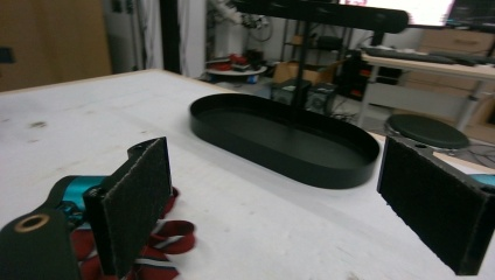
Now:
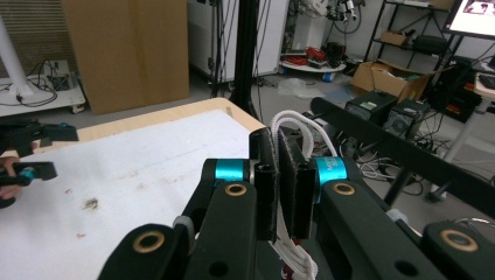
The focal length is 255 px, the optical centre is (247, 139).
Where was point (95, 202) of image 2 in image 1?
[41, 123]
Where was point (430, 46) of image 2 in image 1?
[329, 43]
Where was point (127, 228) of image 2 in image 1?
[85, 133]
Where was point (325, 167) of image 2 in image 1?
moved
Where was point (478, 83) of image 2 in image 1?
[364, 54]
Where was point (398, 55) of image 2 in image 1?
[307, 55]
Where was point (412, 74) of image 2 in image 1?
[321, 67]
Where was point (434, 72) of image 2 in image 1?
[337, 63]
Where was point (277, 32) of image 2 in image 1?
[199, 39]
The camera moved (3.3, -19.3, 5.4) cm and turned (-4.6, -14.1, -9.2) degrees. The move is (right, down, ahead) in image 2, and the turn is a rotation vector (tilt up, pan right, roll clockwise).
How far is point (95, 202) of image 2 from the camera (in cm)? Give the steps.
In image 1: (41, 123)
Lens distortion: small
Without the rotation = (41, 123) rotated by (4.6, 14.1, 9.2) degrees = (133, 82)
Parallax in y = 82 - 202 = -120 px
Pixels from centre = 82 - 139 = -57 px
Depth = (focal length × move down - pixels from centre × move ahead) / parallax = (255 × (-19.3) - (-57) × 5.4) / (-120) = (-4921.5 - (-307.8)) / (-120) = -4613.7 / (-120) = 38.4 cm
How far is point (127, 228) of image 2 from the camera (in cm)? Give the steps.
In image 1: (85, 133)
Lens distortion: small
Without the rotation = (85, 133) rotated by (4.6, 14.1, 9.2) degrees = (166, 96)
Parallax in y = 96 - 228 = -132 px
Pixels from centre = 96 - 139 = -43 px
Depth = (focal length × move down - pixels from centre × move ahead) / parallax = (255 × (-19.3) - (-43) × 5.4) / (-132) = (-4921.5 - (-232.2)) / (-132) = -4689.3 / (-132) = 35.5 cm
